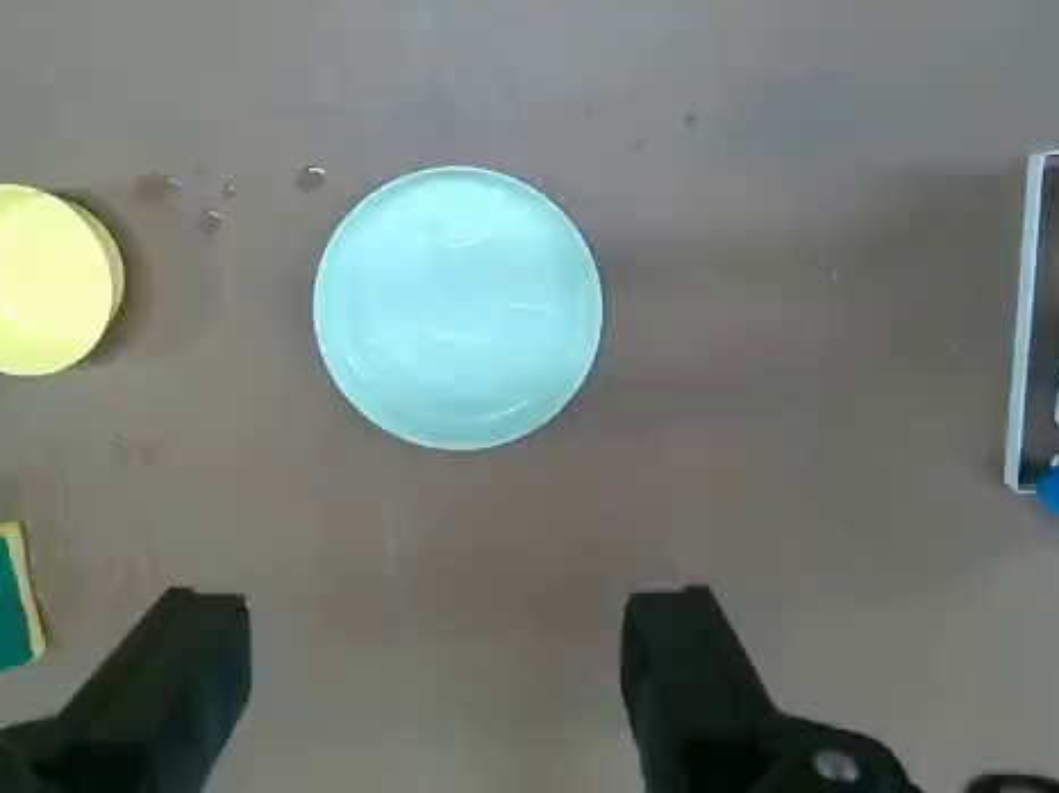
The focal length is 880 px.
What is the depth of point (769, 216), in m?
0.559
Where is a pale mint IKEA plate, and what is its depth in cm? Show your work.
Position in the image: (457, 287)
Edge pixels: (314, 307), (601, 307)
Apparent size = 601 − 314 = 287 px
Real size ≈ 18.3 cm
Distance = focal length × real size ÷ apparent size = 880 × 18.3 ÷ 287 = 56.1 cm
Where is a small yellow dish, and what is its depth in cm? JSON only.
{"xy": [19, 264], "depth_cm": 57.4}
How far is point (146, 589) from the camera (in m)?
0.628
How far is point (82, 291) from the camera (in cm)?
57.5
